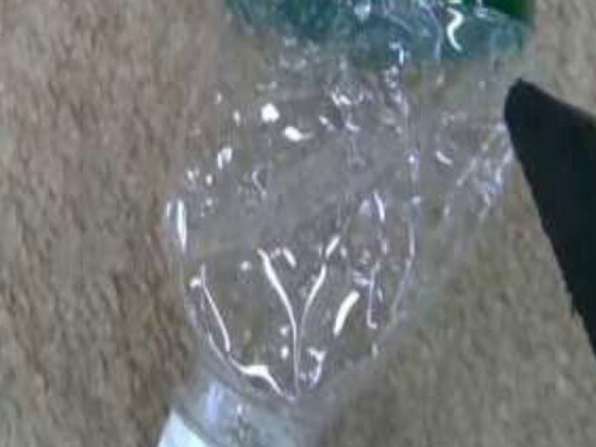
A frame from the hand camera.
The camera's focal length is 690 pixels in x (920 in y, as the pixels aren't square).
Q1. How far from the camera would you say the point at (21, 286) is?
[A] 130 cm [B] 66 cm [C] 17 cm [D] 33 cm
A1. [C]

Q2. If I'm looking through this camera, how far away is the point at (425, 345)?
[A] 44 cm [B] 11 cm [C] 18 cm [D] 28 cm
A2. [C]

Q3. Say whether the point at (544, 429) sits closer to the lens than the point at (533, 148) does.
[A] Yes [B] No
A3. [B]

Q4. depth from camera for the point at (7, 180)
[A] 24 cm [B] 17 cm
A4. [B]

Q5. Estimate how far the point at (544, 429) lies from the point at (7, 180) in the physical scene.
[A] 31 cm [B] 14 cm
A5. [B]

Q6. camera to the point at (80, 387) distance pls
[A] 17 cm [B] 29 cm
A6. [A]

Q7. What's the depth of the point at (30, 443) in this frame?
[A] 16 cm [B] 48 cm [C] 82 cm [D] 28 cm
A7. [A]

